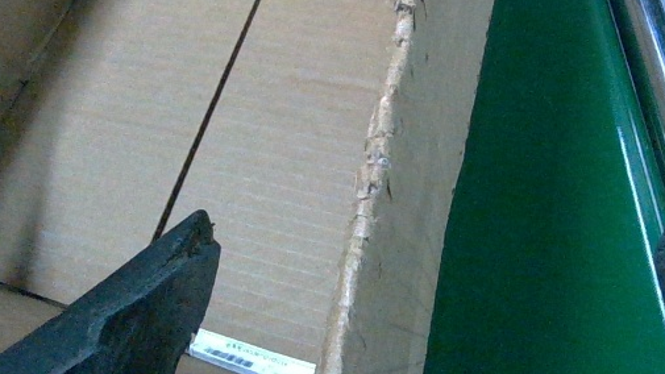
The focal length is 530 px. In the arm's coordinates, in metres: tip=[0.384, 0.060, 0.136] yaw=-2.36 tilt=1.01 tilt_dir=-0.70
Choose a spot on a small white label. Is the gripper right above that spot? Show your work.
Small white label: pixel (253, 360)
Going straight down, the gripper lands at: (457, 323)
Error right in the image ≈ -0.098 m
Error up in the image ≈ -0.018 m
Image right, in the arm's axes = (cos(yaw), sin(yaw)) = (cos(-2.36), sin(-2.36)) = (-0.710, -0.704)
Image up, in the arm's axes = (-sin(yaw), cos(yaw)) = (0.704, -0.710)
Move = error right × image right + error up × image up = -0.098 × (-0.710, -0.704) + (-0.018) × (0.704, -0.710) = (0.057, 0.082) m
Target = tip + move = (0.384, 0.060) + (0.057, 0.082) = (0.441, 0.142) m
Distance to move = √(0.057² + 0.082²) = 0.100 m
Lined up (within 0.02 m)? 0.100 ≥ 0.02, so no
